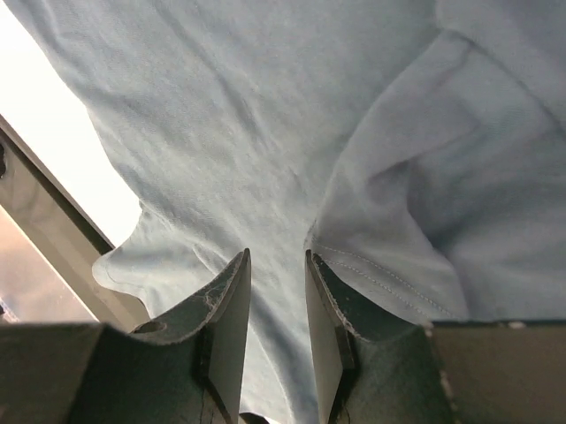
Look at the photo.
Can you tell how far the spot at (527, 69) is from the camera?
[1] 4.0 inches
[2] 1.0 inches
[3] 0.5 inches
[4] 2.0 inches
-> 1
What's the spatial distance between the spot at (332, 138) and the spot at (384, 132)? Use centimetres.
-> 2.8 centimetres.
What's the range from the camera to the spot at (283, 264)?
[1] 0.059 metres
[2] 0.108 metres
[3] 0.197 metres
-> 3
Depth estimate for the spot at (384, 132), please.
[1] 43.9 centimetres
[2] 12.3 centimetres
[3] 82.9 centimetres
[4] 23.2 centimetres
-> 2
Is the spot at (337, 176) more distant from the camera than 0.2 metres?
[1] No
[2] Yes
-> 1
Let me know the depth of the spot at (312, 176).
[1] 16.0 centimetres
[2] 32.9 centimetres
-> 1
